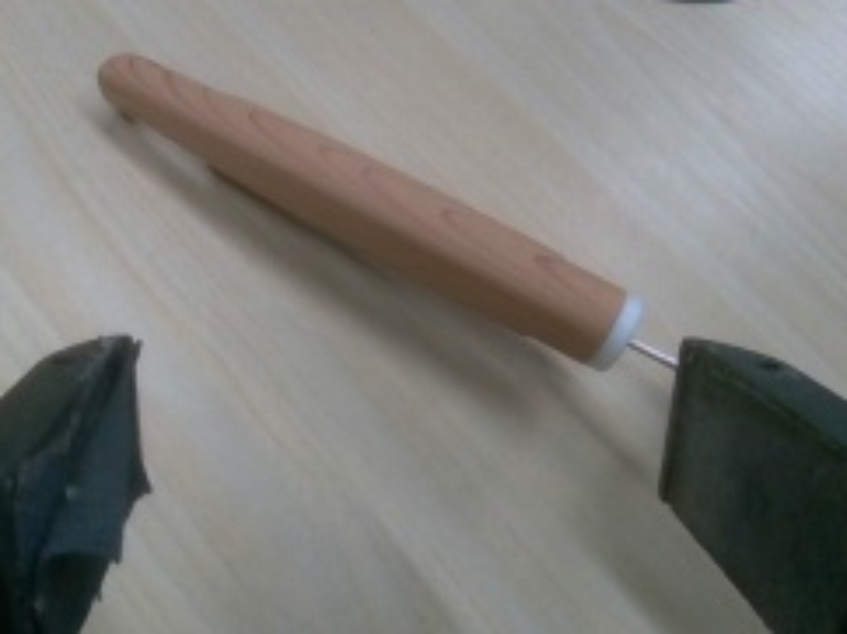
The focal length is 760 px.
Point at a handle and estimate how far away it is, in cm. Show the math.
Position in the image: (365, 204)
Opposite edges: (98, 73), (627, 338)
Span in pixels = sqrt((627 - 98)**2 + (338 - 73)**2) = 592 px
Real span ~ 12.3 cm
Distance from the camera = focal length * real span / span in pixels = 760 * 12.3 / 592 = 15.8 cm
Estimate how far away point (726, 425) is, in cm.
8.9
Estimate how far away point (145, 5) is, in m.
0.20
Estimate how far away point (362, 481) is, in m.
0.15
